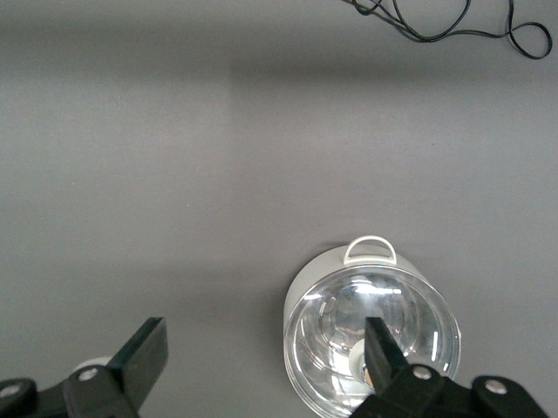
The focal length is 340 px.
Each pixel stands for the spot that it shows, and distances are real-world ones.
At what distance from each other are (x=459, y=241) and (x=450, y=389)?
532 millimetres

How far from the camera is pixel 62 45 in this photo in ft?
1.837

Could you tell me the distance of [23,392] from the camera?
0.322ft

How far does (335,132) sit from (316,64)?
0.114 metres

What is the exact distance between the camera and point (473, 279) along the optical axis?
0.577 metres

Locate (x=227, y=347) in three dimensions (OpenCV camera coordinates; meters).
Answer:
(-0.097, 0.249, 0.608)

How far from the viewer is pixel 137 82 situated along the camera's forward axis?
1.842ft

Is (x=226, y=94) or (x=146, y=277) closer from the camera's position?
(x=226, y=94)

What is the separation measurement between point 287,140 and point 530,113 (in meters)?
0.398

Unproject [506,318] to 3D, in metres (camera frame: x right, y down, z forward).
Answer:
(0.393, 0.188, 0.582)

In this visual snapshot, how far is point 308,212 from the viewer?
1.887ft

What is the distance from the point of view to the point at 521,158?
551mm

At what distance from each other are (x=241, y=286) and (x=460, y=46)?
0.539 metres

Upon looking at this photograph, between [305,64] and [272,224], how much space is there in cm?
26.9

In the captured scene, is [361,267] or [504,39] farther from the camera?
[504,39]

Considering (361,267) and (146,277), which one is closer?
(361,267)

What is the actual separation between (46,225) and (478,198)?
0.750m

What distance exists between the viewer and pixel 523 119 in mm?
545

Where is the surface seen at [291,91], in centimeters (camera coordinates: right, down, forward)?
(1.7, -19.7, 55.4)

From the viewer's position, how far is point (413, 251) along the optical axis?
576 mm

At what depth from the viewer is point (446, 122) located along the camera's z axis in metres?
0.550
